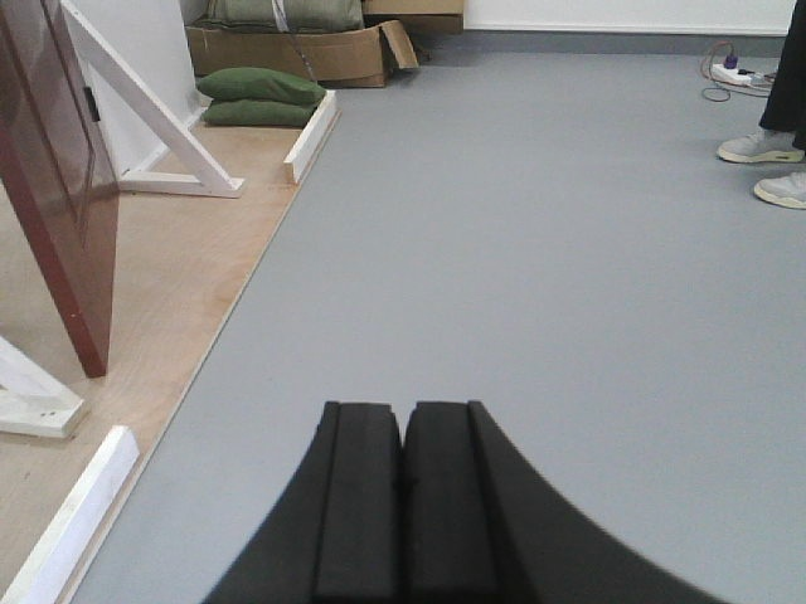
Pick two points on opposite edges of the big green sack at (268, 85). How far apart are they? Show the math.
Physical size: about 47.6 cm
Endpoints: (199, 81), (323, 89)
Apparent size = sqrt((323 - 199)^2 + (89 - 81)^2) = 124 px
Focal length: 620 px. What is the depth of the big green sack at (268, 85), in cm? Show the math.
Depth = focal length * physical size / apparent size = 620 * 47.6 / 124 = 238.0 cm
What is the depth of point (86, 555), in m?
1.037
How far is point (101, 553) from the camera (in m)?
1.052
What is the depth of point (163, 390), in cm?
133.2
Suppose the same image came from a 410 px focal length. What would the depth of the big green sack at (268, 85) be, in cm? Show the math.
Depth = focal length * physical size / apparent size = 410 * 47.6 / 124 = 157.4 cm
